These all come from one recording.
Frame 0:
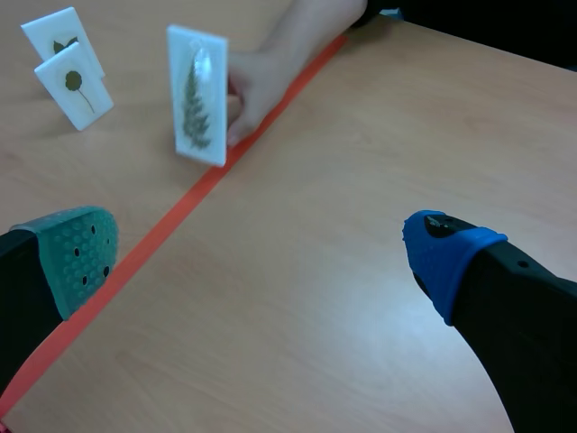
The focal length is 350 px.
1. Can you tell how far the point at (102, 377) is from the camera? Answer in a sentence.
That's 11.1 in.
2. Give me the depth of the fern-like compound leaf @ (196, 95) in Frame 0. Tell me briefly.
Somewhere near 12.7 in.
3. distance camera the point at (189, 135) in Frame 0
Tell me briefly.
Around 13.7 in.
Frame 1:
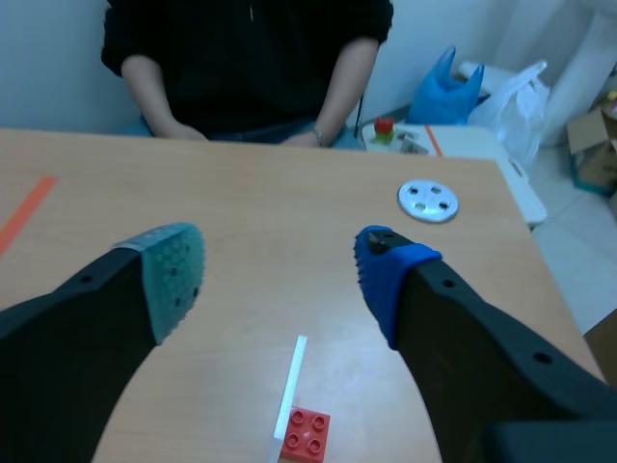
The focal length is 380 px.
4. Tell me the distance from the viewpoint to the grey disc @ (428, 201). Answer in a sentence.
That's 18.3 in.
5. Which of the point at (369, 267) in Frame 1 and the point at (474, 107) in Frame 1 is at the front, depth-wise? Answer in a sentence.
That would be the point at (369, 267) in Frame 1.
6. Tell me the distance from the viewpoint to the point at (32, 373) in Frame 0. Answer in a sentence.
The point at (32, 373) in Frame 0 sits about 11.1 in away.
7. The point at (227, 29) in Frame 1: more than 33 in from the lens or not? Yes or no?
No
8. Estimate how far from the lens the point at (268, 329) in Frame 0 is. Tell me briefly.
12.1 in, roughly.
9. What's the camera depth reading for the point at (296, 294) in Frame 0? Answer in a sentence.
I'd estimate 12.8 in.
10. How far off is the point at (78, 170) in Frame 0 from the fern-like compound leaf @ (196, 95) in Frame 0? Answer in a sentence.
I get 7.2 in.
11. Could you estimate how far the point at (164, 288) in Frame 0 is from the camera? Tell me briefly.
Looks like 12.8 in.
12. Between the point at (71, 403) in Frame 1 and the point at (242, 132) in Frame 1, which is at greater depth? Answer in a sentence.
The point at (242, 132) in Frame 1 sits farther back.
